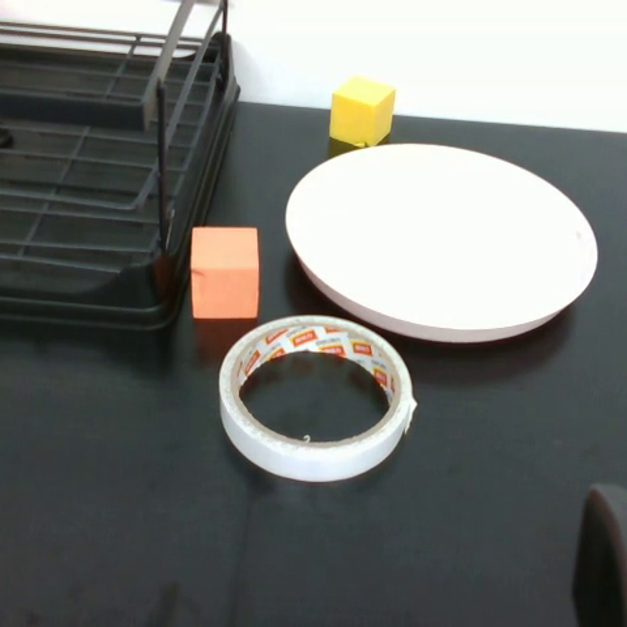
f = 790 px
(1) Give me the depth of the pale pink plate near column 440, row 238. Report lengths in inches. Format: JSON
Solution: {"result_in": 20.6}
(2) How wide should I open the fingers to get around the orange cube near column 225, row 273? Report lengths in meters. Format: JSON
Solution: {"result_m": 0.036}
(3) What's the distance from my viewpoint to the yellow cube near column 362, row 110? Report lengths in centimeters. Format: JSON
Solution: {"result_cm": 59.2}
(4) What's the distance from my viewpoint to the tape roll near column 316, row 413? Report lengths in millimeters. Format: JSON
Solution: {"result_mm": 399}
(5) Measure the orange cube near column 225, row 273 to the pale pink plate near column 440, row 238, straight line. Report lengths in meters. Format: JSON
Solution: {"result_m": 0.166}
